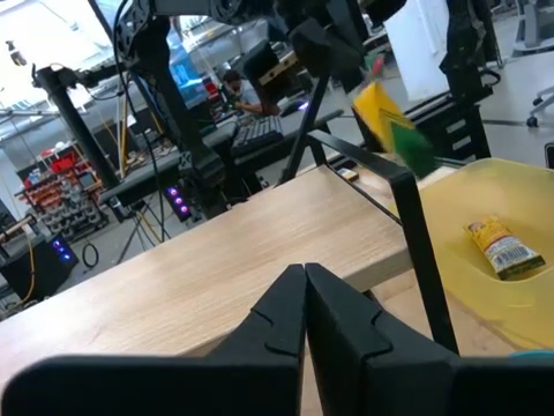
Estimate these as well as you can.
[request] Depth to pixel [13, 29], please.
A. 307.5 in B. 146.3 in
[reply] B
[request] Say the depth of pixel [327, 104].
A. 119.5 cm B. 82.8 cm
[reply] B
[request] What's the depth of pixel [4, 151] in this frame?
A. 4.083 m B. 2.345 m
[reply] A
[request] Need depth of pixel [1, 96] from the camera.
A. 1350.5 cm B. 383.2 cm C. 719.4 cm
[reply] B
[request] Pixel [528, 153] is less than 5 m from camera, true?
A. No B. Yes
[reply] B
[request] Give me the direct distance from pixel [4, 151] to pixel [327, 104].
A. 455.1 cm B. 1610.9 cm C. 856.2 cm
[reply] A
